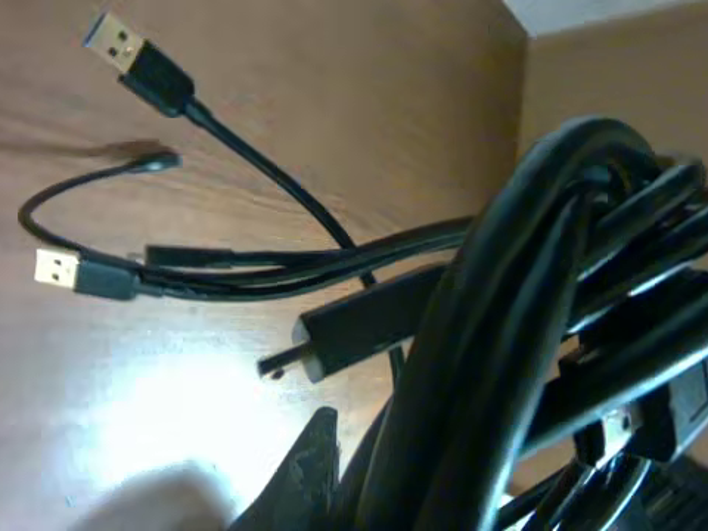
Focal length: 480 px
Input: At what distance from the camera does pixel 77,443 appear?
Output: 13.5 in.
Input: Could you estimate how far pixel 372,92 is from the camera?
Output: 21.8 in.
Input: Guess how far pixel 239,422 is from the lens.
Output: 17.7 in.
Input: Give the depth of pixel 508,338 relative to the camera.
Output: 2.5 in.
Input: Which is farther from the spot the photo was taken from, pixel 89,322 or pixel 615,49?
Output: Pixel 615,49.
